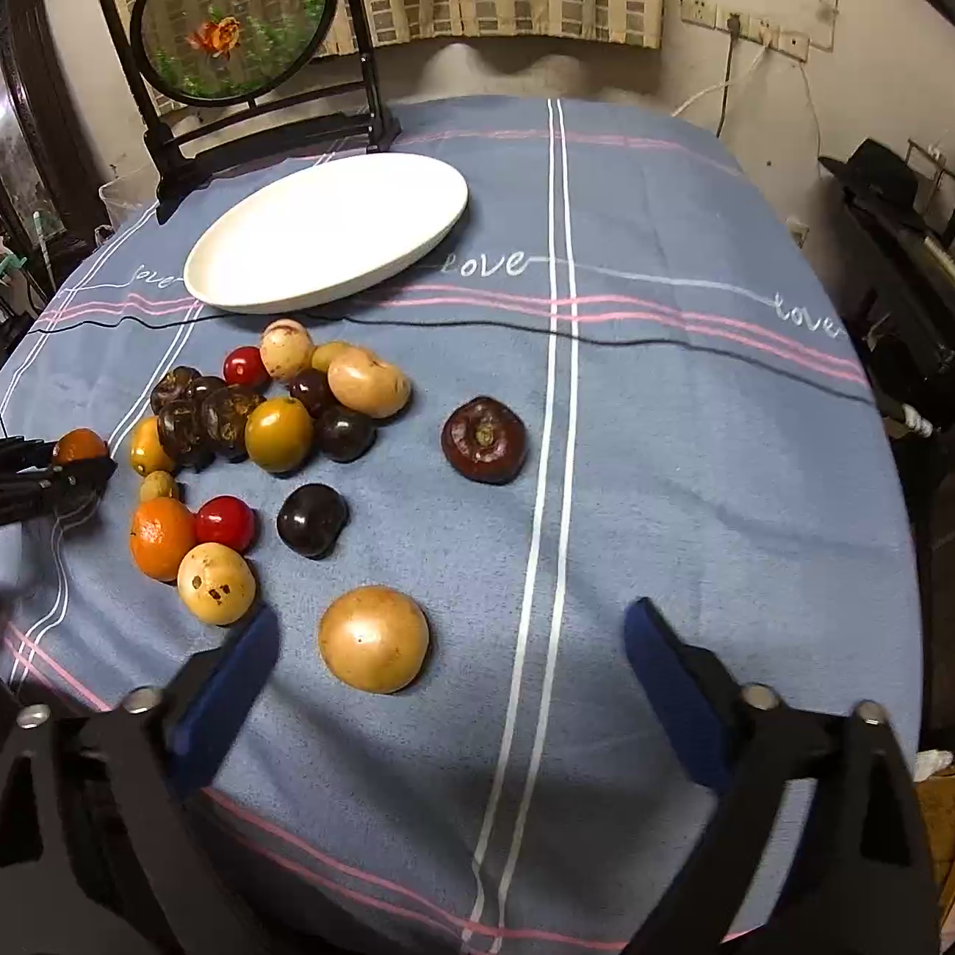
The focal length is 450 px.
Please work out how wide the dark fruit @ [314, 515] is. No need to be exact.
Best guess: 3 cm.
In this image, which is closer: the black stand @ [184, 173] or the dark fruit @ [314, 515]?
Going with the dark fruit.
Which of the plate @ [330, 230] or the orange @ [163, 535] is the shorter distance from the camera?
The orange sits closer.
